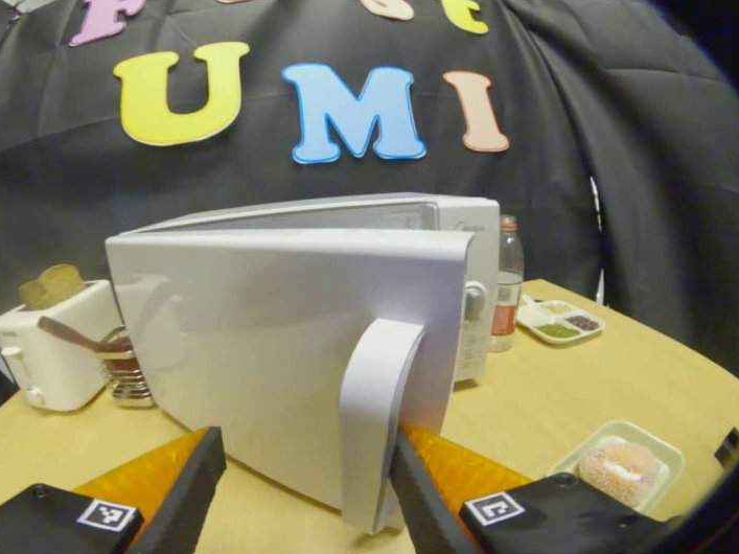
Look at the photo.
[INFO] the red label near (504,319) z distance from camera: 52.3 centimetres
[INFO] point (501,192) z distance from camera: 93.1 centimetres
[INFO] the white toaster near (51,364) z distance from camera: 28.0 centimetres
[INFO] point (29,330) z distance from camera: 25.5 centimetres
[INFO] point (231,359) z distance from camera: 19.8 centimetres
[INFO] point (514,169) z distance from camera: 93.8 centimetres
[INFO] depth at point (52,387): 28.1 centimetres
